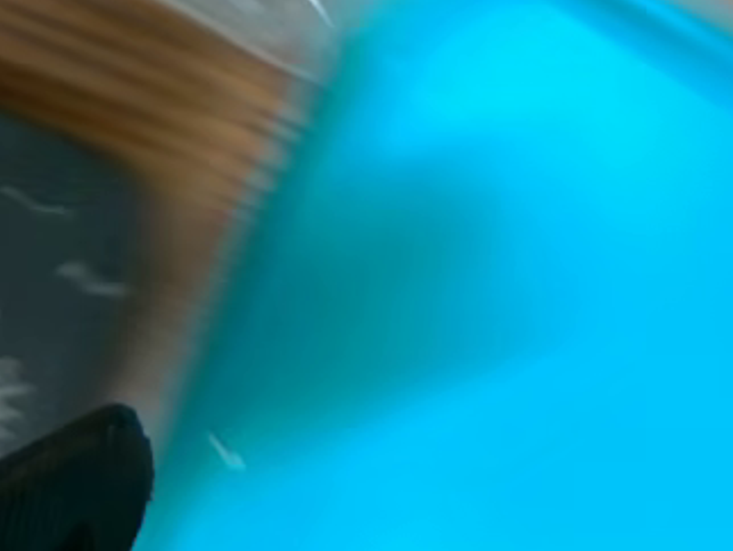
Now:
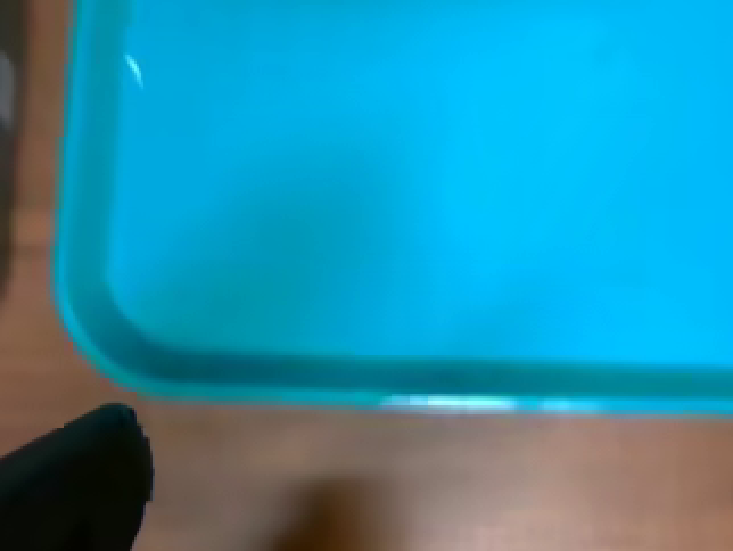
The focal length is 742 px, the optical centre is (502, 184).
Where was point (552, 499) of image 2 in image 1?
out of view
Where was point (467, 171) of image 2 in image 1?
out of view
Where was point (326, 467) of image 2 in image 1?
out of view
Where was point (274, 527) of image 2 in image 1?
out of view
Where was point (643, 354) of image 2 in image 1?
out of view
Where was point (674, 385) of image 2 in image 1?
out of view
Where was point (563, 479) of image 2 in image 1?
out of view
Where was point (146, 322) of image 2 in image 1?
out of view
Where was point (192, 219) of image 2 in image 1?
out of view
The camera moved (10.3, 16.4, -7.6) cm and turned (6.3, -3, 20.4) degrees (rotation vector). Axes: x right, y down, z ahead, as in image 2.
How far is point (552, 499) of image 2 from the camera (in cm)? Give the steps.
In image 1: out of view, so can't triangulate
Depth by eye ≈ 31.1 cm
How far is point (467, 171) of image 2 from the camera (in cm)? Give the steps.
In image 1: out of view, so can't triangulate
Depth by eye ≈ 30.6 cm
